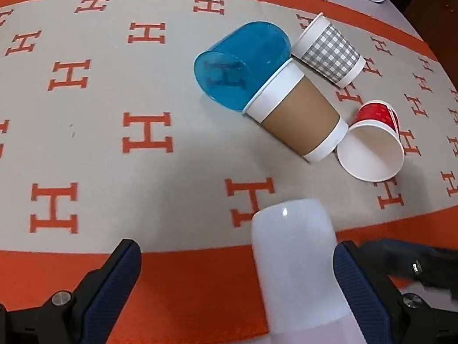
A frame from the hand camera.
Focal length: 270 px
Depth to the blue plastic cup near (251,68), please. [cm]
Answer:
22.8
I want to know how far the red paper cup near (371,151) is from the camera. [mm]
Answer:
259
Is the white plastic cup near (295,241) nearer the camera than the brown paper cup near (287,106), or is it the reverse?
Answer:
white plastic cup
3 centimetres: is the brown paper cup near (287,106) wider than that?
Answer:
Yes.
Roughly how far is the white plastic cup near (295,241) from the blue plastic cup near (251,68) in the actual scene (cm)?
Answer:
15.0
